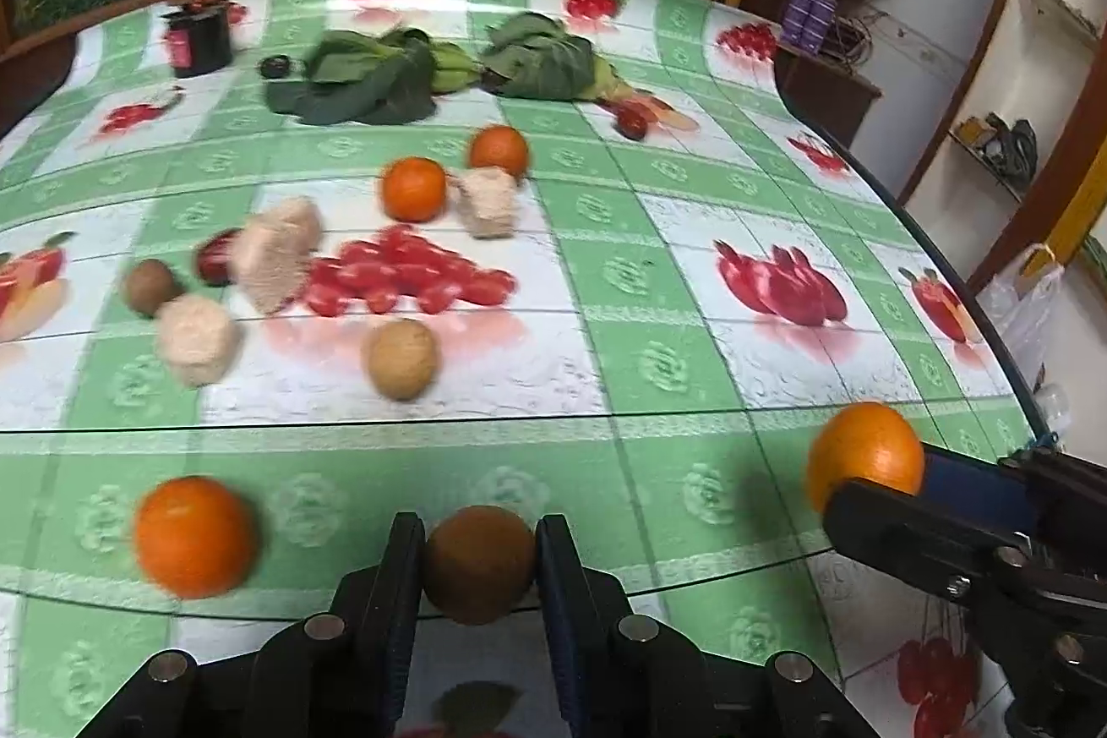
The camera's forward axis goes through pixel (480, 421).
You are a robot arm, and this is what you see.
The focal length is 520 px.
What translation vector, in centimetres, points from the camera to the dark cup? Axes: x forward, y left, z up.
[29.7, 22.5, 29.9]

